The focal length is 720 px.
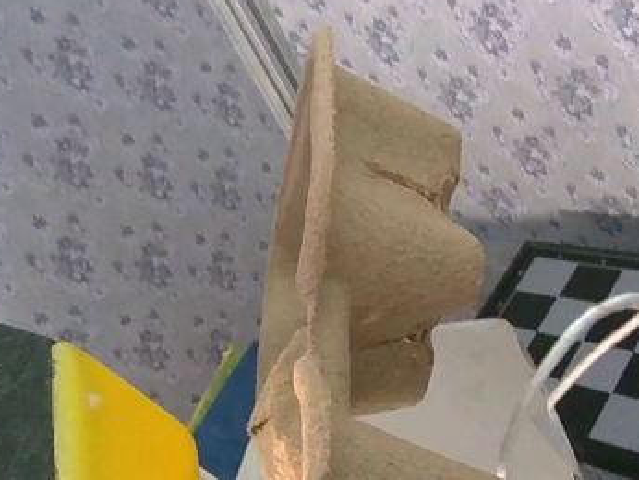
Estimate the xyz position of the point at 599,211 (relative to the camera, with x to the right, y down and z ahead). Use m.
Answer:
(0.257, -0.025, 0.673)

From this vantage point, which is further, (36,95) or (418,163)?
(36,95)

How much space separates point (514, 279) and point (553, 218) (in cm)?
10.4

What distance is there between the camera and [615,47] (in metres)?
0.554

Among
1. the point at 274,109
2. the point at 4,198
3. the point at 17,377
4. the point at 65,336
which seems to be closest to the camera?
the point at 17,377

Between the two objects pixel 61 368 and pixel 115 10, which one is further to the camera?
pixel 115 10

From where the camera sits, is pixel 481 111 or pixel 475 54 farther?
pixel 481 111

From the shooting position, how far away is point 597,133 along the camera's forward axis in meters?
0.618

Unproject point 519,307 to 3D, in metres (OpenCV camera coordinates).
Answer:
(0.172, 0.059, 0.622)

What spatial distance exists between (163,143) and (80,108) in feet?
0.298

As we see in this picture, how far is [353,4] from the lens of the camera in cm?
68.1

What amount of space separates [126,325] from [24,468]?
0.608 metres

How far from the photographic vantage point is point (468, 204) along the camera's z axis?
2.560 ft

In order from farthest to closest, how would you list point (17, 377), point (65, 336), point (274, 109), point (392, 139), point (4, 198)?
point (274, 109) > point (65, 336) > point (4, 198) > point (392, 139) > point (17, 377)

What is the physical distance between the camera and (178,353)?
2.468ft

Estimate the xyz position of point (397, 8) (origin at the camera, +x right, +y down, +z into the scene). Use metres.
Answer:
(0.069, -0.203, 0.655)

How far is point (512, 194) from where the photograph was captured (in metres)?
0.730

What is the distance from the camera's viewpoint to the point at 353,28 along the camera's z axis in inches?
27.69

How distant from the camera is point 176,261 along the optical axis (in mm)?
740

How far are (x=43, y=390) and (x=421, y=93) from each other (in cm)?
62.3

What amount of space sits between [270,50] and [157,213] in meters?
0.209

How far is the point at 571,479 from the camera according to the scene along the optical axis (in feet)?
0.777

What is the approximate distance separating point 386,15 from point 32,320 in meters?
0.420
